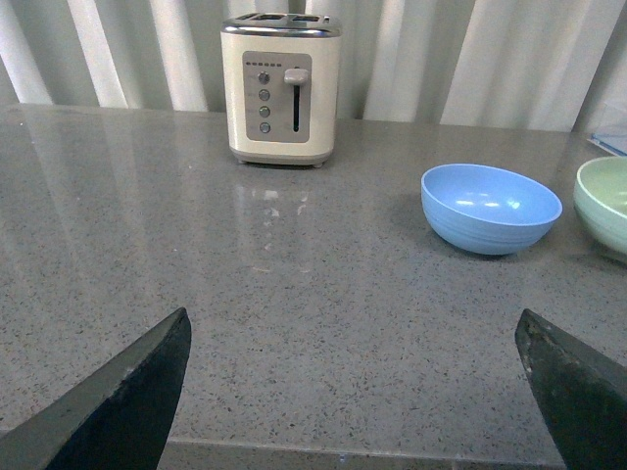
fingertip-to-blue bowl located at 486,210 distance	0.390m.
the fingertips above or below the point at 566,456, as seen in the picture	Above.
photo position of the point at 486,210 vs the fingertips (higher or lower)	Higher.
